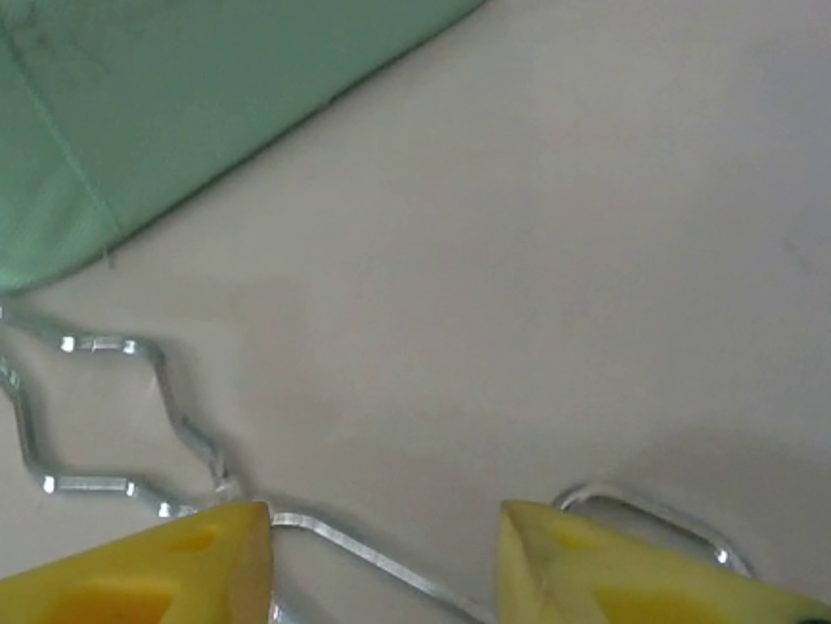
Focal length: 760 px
Along the gripper's pointing direction, the green pouch lies ahead of the fingertips by 14.1 cm.
The in-plane displacement between the gripper axis and the green pouch amounts to 6.3 cm left and 4.6 cm up.
